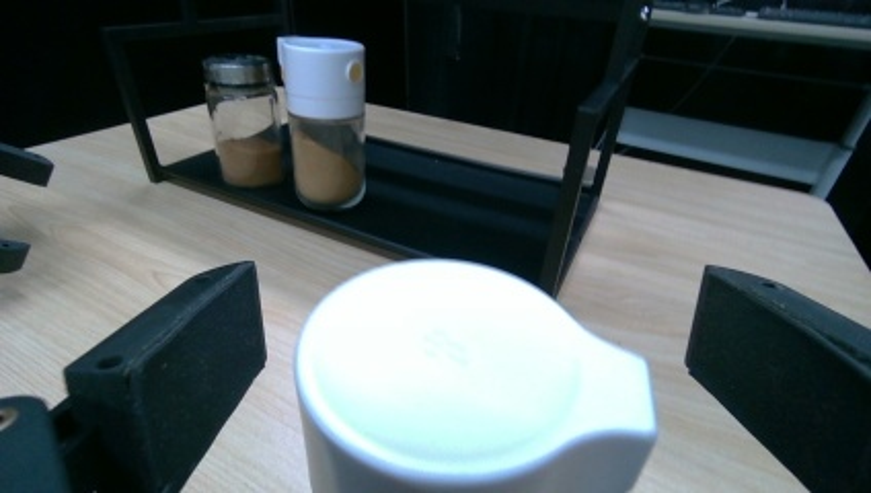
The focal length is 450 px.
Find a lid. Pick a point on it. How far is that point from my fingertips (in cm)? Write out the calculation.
Where the fingertips would meet: at (470, 273), depth ≈ 11.2 cm
Lid: at (463, 378), depth ≈ 7.5 cm
Ahead = object depth − fingertip depth = 7.5 − 11.2 = -3.7 cm
Right of the fingertips ≈ -0.4 cm
Down from the fingertips ≈ 1.6 cm
Distance = √(ahead² + right² + down²) = √((-3.7)² + (-0.4)² + 1.6²) = 4.1 cm
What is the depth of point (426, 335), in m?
0.083
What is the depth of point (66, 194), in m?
0.392
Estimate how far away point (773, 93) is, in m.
1.648
